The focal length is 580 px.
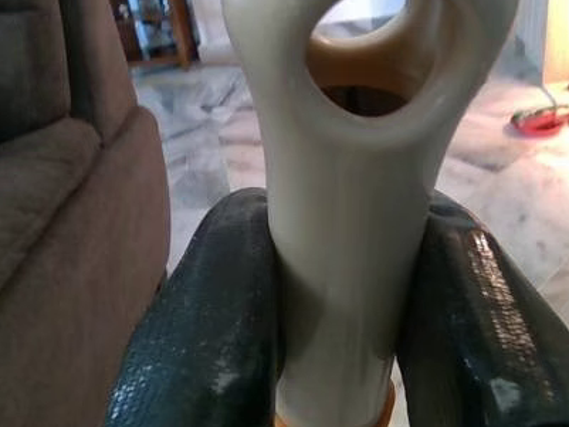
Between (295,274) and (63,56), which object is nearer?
(295,274)

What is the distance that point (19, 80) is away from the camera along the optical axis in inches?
34.53

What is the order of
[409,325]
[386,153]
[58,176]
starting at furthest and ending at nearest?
[58,176], [409,325], [386,153]

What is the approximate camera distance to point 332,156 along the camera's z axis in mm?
63

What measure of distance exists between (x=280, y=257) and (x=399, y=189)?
19 mm

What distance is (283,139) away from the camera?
0.065m

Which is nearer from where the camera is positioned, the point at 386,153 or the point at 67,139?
the point at 386,153

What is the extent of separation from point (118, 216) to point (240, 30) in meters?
0.967

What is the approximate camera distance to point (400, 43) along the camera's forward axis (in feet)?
0.218

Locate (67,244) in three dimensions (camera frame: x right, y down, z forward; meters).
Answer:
(-0.313, 0.044, 0.845)

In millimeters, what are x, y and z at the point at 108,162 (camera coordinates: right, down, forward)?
(-295, -87, 972)

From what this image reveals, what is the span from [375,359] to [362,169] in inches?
1.51

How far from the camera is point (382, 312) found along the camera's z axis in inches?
3.22

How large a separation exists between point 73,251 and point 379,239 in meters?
0.848

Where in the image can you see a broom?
(345, 119)

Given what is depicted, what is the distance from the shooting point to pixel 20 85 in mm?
880

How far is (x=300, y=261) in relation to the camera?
0.075 metres

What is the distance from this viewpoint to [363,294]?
0.255 ft
